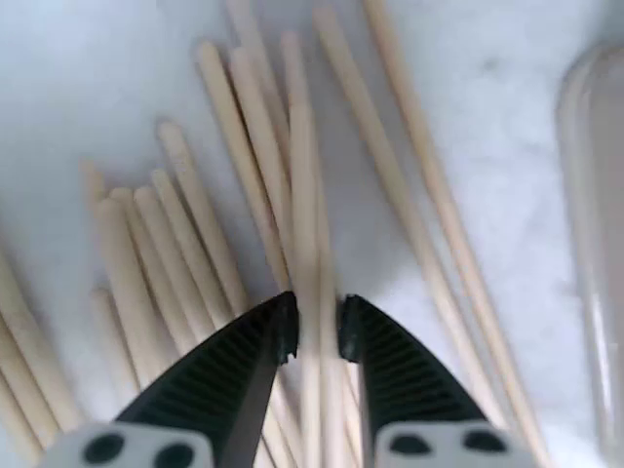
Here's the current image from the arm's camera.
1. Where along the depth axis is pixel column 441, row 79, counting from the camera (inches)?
The depth is 4.9 inches.
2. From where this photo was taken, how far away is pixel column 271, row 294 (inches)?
That's 5.3 inches.
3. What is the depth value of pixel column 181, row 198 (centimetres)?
Roughly 12.7 centimetres from the viewpoint.
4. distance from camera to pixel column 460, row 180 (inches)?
It's roughly 5.2 inches from the lens.
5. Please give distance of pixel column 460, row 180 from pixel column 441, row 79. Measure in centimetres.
It's about 3.0 centimetres.
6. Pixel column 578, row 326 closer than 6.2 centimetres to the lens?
no
